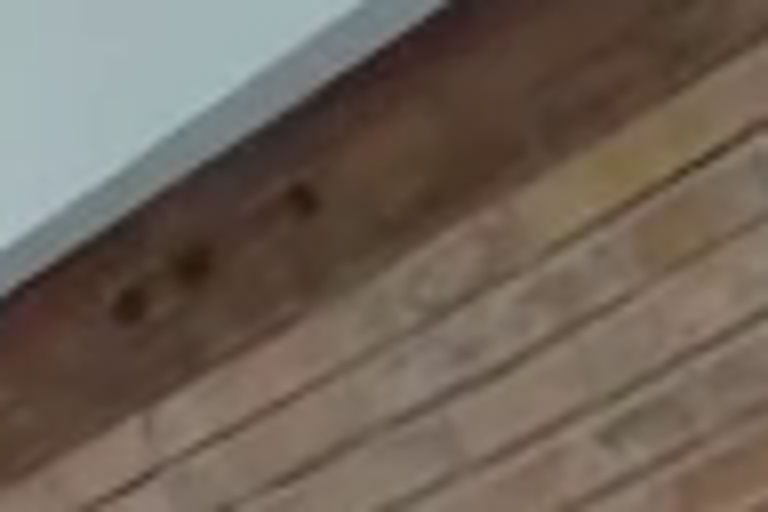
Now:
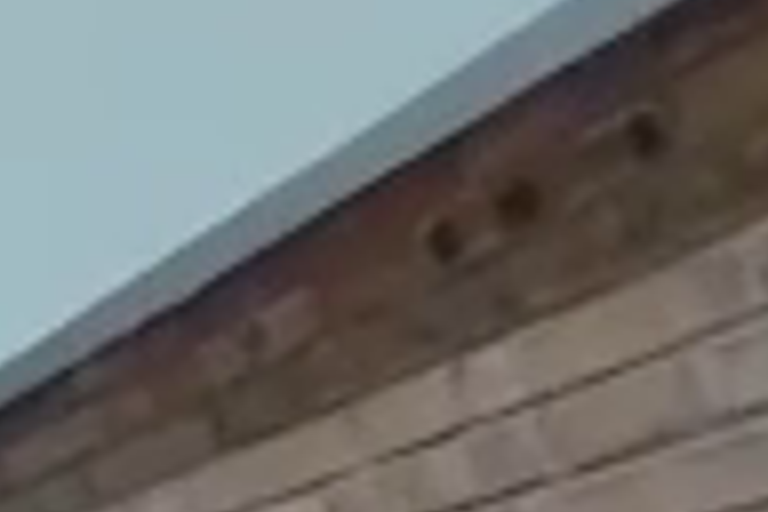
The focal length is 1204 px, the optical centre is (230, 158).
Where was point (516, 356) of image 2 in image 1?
[199, 400]
